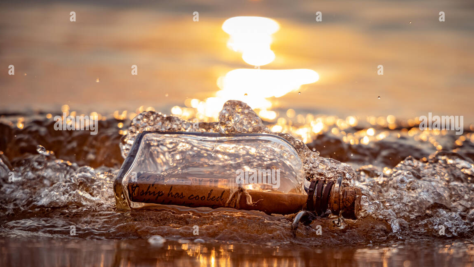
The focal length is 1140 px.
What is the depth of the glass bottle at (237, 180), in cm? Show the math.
Edges: (113, 183), (361, 194)
Actual span: about 13.5 cm
Apparent span = sqrt((361 - 113)^2 + (194 - 183)^2) = 248 px
Distance from the camera = focal length * actual span / apparent span = 1140 * 13.5 / 248 = 62.1 cm
